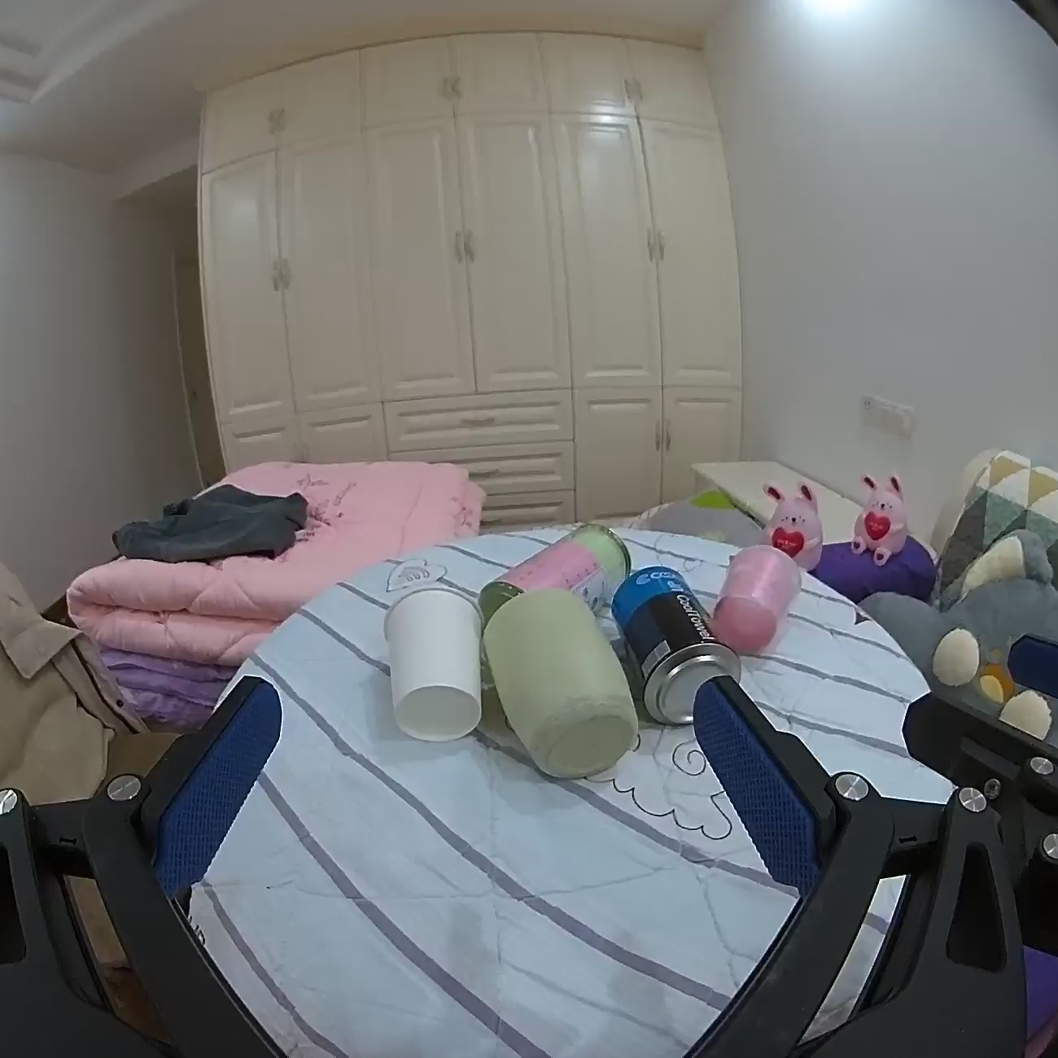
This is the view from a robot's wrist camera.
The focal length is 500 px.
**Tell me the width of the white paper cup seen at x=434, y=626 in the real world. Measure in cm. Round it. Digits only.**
6

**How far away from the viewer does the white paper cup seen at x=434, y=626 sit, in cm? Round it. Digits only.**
32

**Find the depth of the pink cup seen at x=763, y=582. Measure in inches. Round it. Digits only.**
14

